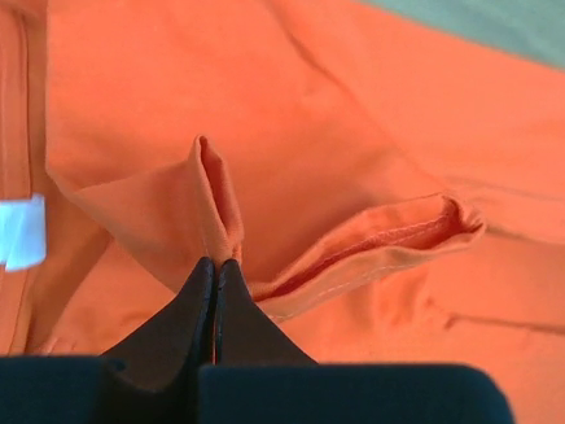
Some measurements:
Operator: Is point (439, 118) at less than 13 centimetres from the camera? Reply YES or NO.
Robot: NO.
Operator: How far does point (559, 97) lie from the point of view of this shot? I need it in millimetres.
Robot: Somewhere near 315 millimetres.
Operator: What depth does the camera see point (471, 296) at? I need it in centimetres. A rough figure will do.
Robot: Somewhere near 32 centimetres.
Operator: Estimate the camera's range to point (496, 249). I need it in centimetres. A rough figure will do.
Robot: The camera is 32 centimetres from point (496, 249).
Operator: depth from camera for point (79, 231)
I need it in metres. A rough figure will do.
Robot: About 0.22 metres.
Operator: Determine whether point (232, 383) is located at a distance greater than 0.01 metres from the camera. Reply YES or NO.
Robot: YES.
